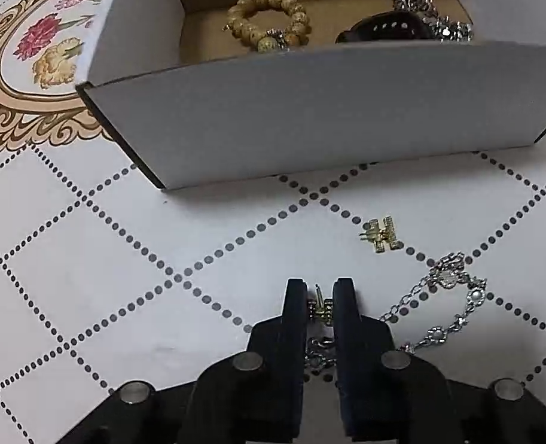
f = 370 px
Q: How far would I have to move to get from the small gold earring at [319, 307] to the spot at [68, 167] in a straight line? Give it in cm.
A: 13.8 cm
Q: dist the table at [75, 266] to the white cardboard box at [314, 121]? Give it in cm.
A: 12.0 cm
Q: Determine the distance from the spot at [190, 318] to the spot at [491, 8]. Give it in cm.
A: 20.9 cm
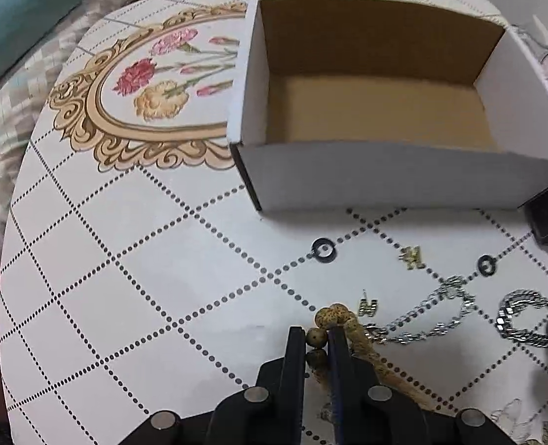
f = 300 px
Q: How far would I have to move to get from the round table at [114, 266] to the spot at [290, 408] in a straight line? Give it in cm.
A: 16.9 cm
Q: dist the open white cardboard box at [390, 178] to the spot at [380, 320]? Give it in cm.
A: 8.2 cm
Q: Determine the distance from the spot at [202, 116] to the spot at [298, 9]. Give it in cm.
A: 10.8 cm
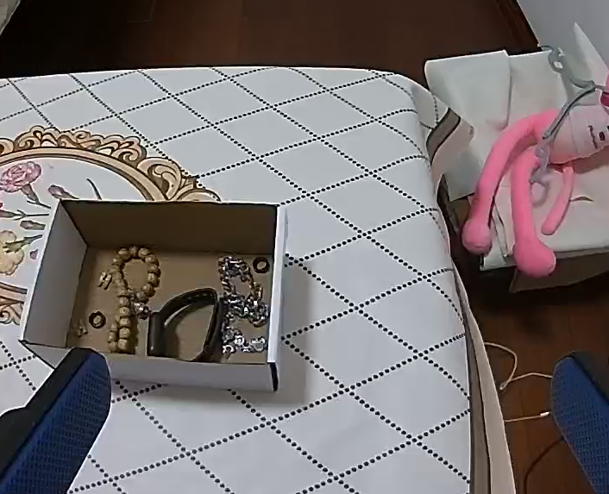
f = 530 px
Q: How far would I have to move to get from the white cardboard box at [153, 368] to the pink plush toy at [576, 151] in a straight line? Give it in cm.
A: 73.2 cm
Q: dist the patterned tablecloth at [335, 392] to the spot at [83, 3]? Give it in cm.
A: 140.1 cm
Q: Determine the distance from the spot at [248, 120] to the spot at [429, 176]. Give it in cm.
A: 18.5 cm
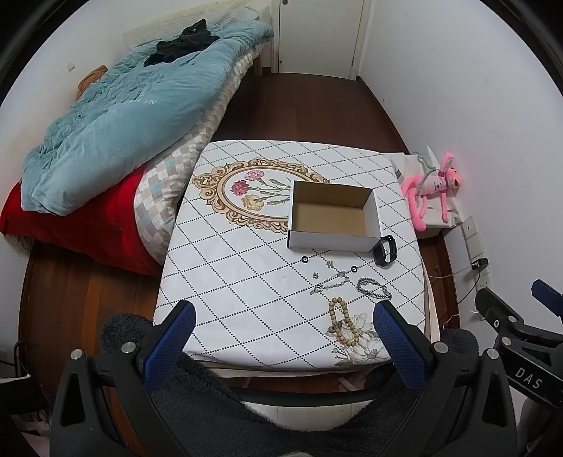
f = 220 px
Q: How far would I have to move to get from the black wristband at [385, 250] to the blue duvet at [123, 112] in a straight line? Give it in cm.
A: 76.5 cm
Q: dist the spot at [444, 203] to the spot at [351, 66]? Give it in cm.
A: 192.9 cm
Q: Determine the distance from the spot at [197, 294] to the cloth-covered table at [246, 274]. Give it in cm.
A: 10.4 cm
